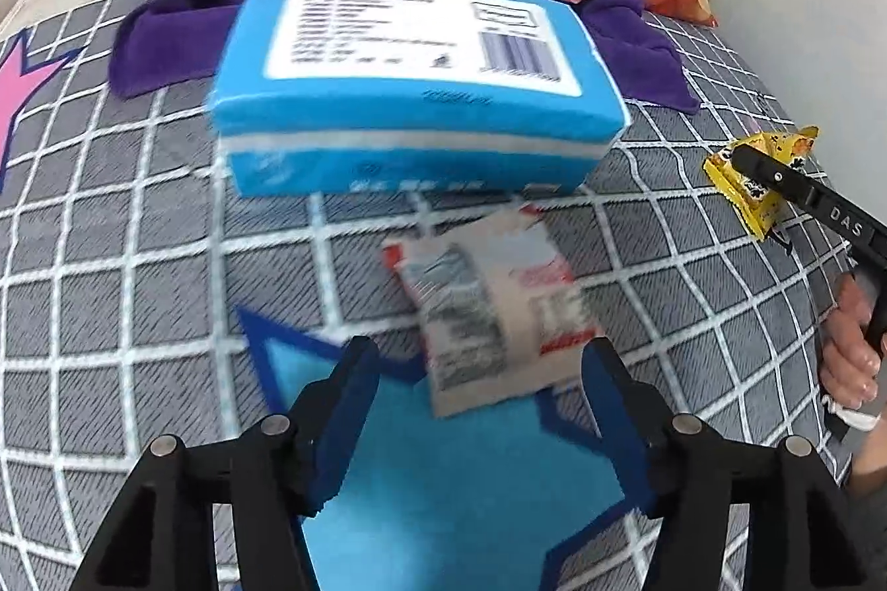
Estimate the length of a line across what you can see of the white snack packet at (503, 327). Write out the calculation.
Real size ~ 7.0 cm
Edges: (470, 223), (524, 394)
Apparent size = sqrt((524 - 470)**2 + (394 - 223)**2) = 179 px
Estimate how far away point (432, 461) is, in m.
0.119
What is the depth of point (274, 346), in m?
0.123
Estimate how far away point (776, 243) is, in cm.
23.4
